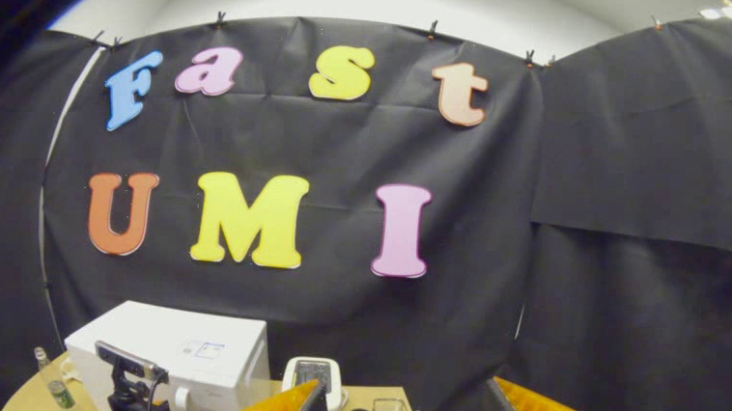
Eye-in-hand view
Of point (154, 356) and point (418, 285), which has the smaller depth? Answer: Of point (154, 356) and point (418, 285), the camera is closer to point (154, 356).
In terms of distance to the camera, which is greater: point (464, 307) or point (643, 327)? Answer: Of point (464, 307) and point (643, 327), the camera is farther from point (464, 307).
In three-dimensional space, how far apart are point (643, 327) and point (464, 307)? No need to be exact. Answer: The segment joining point (643, 327) and point (464, 307) has a length of 0.58 meters.
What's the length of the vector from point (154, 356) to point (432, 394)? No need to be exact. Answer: The 3D distance between point (154, 356) and point (432, 394) comes to 0.91 meters.
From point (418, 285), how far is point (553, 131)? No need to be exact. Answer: The 3D distance between point (418, 285) and point (553, 131) comes to 0.75 meters.
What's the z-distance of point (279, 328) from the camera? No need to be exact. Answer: Relative to the camera, point (279, 328) sits at a depth of 0.86 meters.
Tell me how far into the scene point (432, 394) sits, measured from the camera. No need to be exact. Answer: The depth at point (432, 394) is 0.87 meters.
